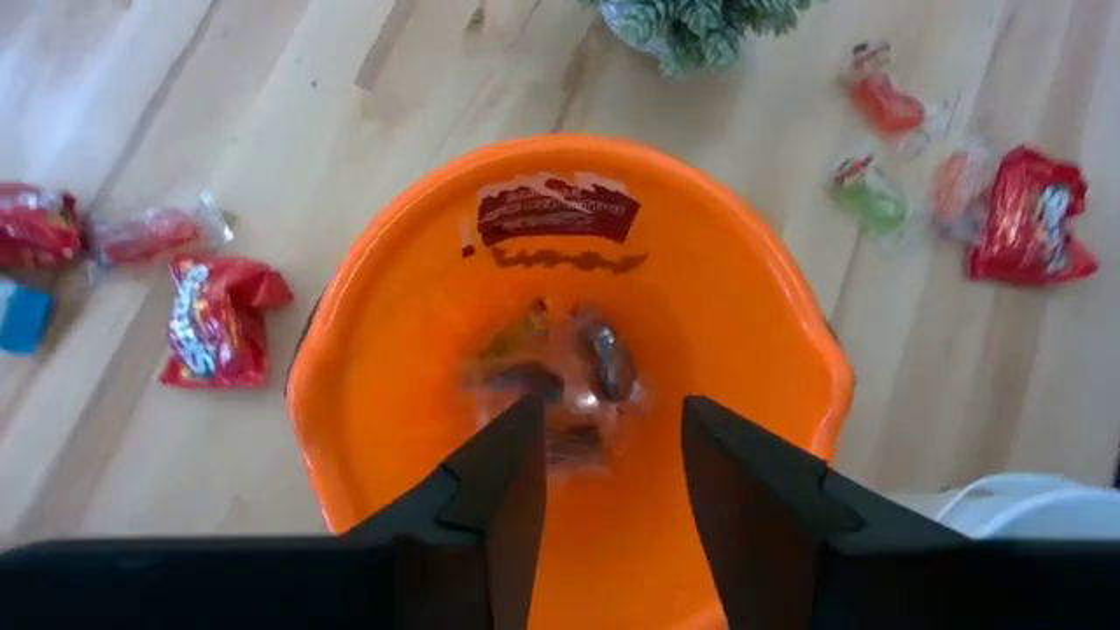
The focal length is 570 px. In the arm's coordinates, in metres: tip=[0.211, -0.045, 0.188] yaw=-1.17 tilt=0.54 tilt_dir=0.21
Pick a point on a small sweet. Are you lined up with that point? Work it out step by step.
Small sweet: pixel (41, 228)
Where the gripper would land: (544, 422)
Offset right in the image: about -0.244 m
Offset up in the image: about 0.093 m
Image right, in the arm's axes = (cos(yaw), sin(yaw)) = (cos(-1.17), sin(-1.17)) = (0.390, -0.921)
Image up, in the arm's axes = (-sin(yaw), cos(yaw)) = (0.921, 0.390)
Move = offset right * image right + offset up * image up = -0.244 * (0.390, -0.921) + 0.093 * (0.921, 0.390) = (-0.010, 0.261) m
Target = tip + move = (0.211, -0.045) + (-0.010, 0.261) = (0.201, 0.216) m
Distance to move = sqrt((-0.010)^2 + 0.261^2) = 0.261 m
Lined up (within 0.02 m)? 0.261 >= 0.02, so no
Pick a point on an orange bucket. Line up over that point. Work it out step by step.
Orange bucket: pixel (569, 219)
Where the gripper would land: (544, 422)
Offset right in the image: about 0.003 m
Offset up in the image: about 0.078 m
Image right, in the arm's axes = (cos(yaw), sin(yaw)) = (cos(-1.17), sin(-1.17)) = (0.390, -0.921)
Image up, in the arm's axes = (-sin(yaw), cos(yaw)) = (0.921, 0.390)
Move = offset right * image right + offset up * image up = 0.003 * (0.390, -0.921) + 0.078 * (0.921, 0.390) = (0.073, 0.028) m
Target = tip + move = (0.211, -0.045) + (0.073, 0.028) = (0.284, -0.017) m
Distance to move = sqrt(0.073^2 + 0.028^2) = 0.078 m
Already lined up (within 0.02 m)? 0.078 >= 0.02, so no
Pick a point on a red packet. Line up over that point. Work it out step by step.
Red packet: pixel (231, 287)
Where the gripper would land: (544, 422)
Offset right in the image: about -0.154 m
Offset up in the image: about 0.064 m
Image right, in the arm's axes = (cos(yaw), sin(yaw)) = (cos(-1.17), sin(-1.17)) = (0.390, -0.921)
Image up, in the arm's axes = (-sin(yaw), cos(yaw)) = (0.921, 0.390)
Move = offset right * image right + offset up * image up = -0.154 * (0.390, -0.921) + 0.064 * (0.921, 0.390) = (-0.001, 0.167) m
Target = tip + move = (0.211, -0.045) + (-0.001, 0.167) = (0.210, 0.122) m
Distance to move = sqrt((-0.001)^2 + 0.167^2) = 0.167 m
Already lined up (within 0.02 m)? 0.167 >= 0.02, so no
